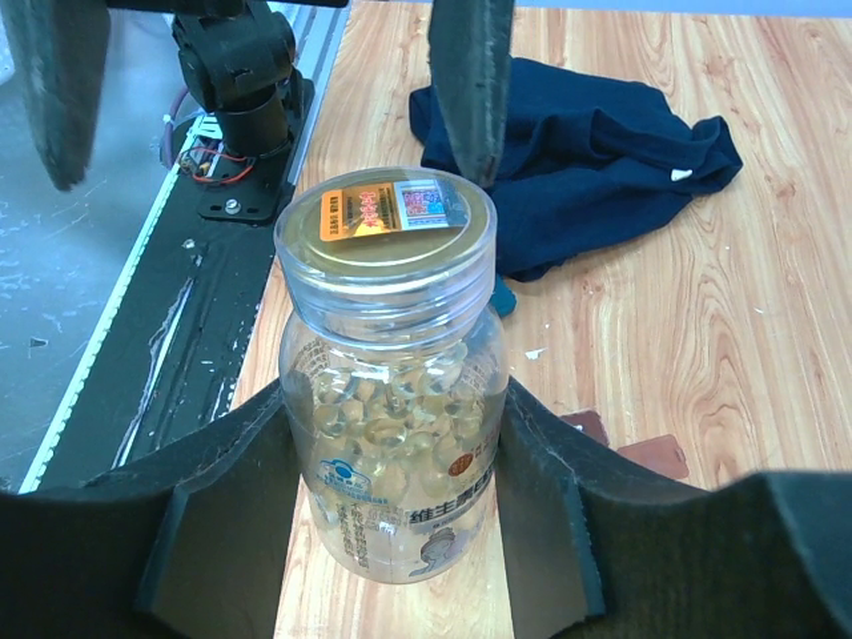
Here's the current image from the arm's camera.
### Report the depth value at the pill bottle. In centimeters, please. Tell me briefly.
9.3 cm, roughly.

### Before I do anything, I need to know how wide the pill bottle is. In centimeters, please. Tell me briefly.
The pill bottle: about 4.7 cm.

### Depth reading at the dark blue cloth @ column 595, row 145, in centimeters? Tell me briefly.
Depth: 42.4 cm.

